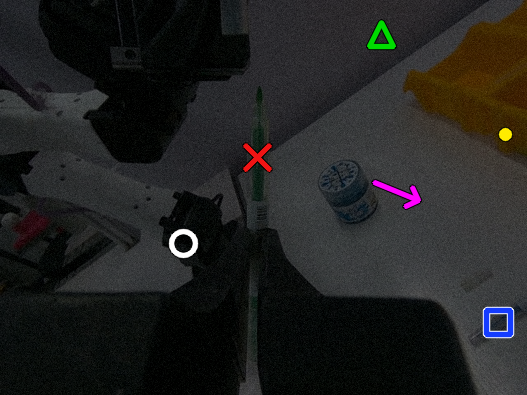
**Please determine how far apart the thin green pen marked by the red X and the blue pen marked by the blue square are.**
Around 306mm.

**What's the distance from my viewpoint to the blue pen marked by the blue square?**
Around 299mm.

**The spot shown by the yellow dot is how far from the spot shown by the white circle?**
Around 426mm.

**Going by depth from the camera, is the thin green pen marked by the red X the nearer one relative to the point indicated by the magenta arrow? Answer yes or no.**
Yes.

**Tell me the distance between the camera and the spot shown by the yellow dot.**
Around 384mm.

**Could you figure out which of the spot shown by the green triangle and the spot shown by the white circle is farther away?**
The spot shown by the green triangle.

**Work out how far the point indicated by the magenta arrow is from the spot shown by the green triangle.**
Around 435mm.

